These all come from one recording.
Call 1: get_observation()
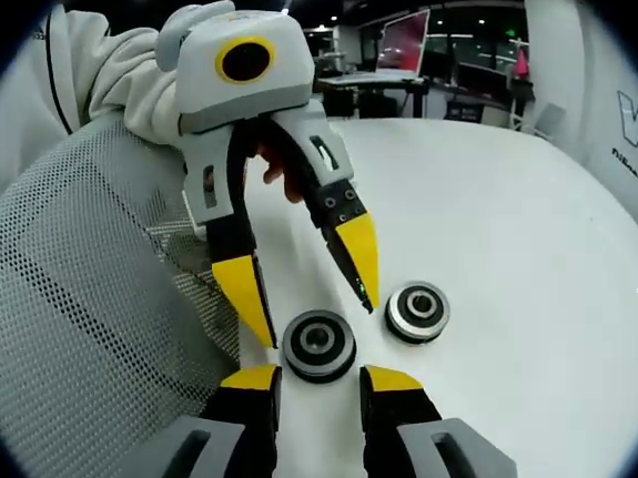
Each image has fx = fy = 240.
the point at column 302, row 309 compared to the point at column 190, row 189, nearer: the point at column 190, row 189
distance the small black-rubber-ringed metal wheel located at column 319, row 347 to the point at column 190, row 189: 11 centimeters
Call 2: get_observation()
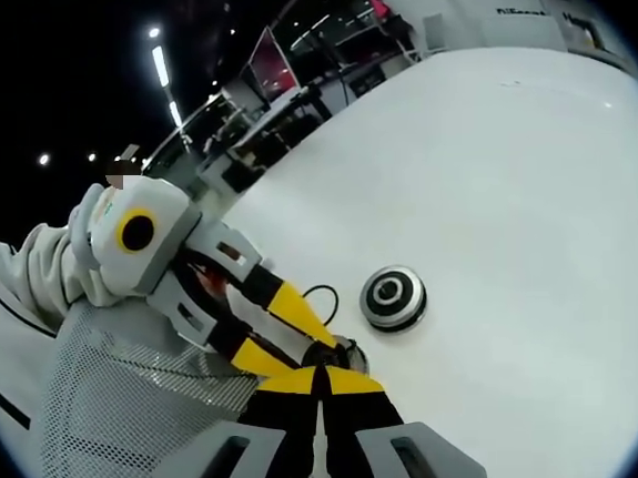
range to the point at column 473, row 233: 15 centimeters
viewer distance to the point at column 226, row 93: 332 centimeters
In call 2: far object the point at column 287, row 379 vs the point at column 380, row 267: the point at column 380, row 267
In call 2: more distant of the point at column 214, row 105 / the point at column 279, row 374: the point at column 214, row 105
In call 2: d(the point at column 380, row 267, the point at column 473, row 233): 8 centimeters
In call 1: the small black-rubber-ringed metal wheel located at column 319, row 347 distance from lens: 12 centimeters
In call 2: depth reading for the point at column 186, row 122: 340 centimeters
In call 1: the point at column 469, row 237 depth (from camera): 20 centimeters
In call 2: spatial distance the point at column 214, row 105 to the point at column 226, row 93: 30 centimeters
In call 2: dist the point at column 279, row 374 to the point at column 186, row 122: 463 centimeters
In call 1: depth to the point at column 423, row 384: 11 centimeters
